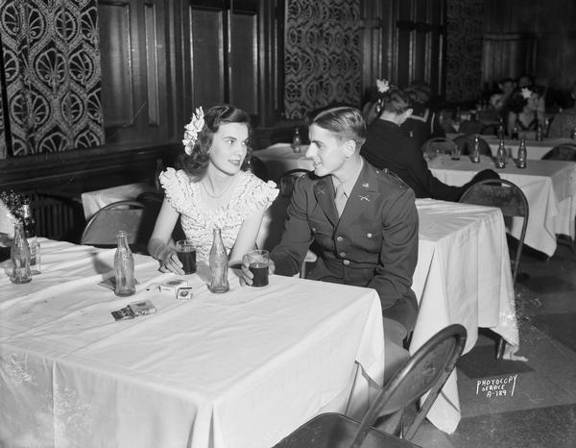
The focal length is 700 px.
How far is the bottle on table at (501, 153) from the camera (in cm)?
503.5
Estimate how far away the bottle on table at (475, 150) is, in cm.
531.2
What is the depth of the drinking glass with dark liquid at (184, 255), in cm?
238.3
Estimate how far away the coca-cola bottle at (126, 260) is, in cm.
223.2
